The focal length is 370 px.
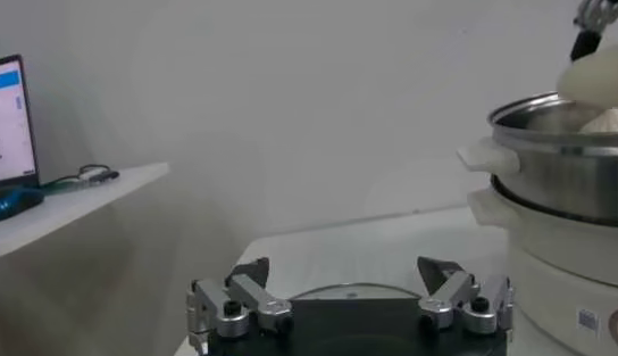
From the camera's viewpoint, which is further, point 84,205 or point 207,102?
point 207,102

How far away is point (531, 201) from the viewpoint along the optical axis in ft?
1.107

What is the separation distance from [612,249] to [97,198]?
0.585 m

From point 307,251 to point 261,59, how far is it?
37.0cm

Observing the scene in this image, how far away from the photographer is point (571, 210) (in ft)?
0.976

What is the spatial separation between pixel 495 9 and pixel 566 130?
283 millimetres

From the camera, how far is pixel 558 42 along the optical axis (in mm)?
623

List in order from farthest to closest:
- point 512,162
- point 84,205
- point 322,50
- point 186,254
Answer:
point 186,254
point 322,50
point 84,205
point 512,162

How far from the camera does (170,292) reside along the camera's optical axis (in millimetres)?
880

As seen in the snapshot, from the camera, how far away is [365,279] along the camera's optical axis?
1.821 feet

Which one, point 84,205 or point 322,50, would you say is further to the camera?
point 322,50

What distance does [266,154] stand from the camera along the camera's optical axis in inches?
29.90

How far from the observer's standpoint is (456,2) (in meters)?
0.635

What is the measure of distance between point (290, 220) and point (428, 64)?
409 millimetres

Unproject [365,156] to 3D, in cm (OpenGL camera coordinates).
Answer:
(11.1, 4.2, -73.0)

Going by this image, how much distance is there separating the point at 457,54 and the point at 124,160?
2.306ft

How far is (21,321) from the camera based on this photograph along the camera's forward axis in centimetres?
96.5

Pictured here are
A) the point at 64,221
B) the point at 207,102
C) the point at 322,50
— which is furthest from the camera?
the point at 207,102

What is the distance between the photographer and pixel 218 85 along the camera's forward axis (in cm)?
73.8

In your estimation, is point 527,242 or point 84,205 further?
point 84,205

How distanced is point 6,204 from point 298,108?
0.467 m

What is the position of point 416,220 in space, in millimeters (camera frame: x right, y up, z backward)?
(207, -81, -712)

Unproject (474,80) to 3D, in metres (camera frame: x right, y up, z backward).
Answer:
(0.301, 0.177, -0.663)
